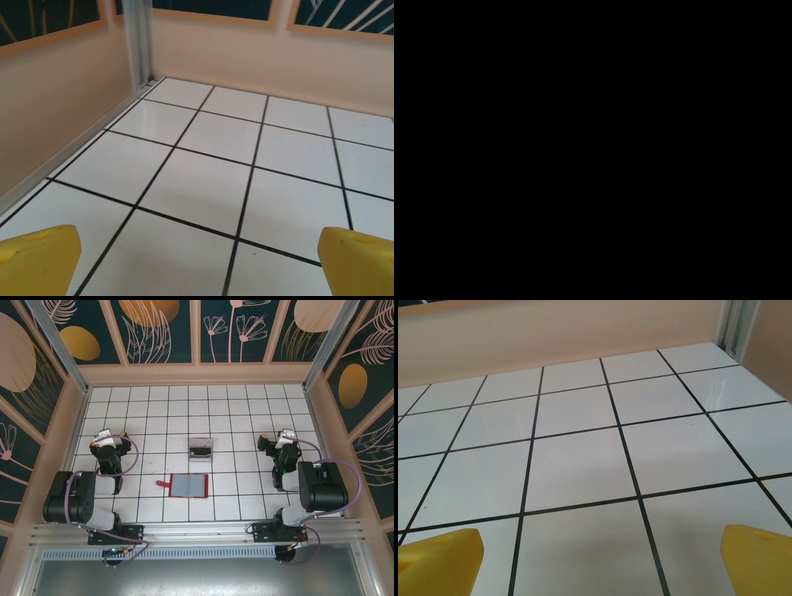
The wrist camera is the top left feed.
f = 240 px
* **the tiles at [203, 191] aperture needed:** 9 centimeters
